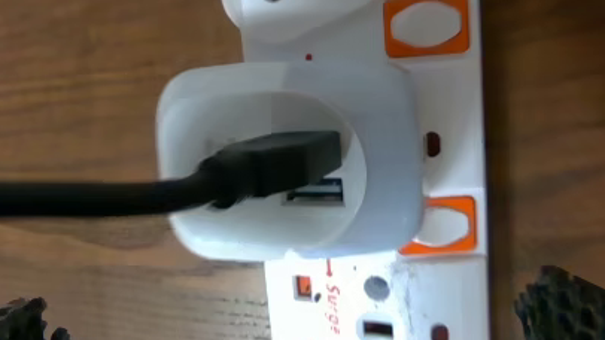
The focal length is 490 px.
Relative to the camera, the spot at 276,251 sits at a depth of 12 centimetres.
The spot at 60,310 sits 23 centimetres from the camera.
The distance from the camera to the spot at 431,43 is 13 centimetres.
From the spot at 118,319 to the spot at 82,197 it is 18 centimetres.
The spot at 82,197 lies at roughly 6 centimetres from the camera.
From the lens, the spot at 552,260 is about 15 centimetres away.
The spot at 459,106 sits 13 centimetres from the camera.
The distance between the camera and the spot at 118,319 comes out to 22 centimetres.
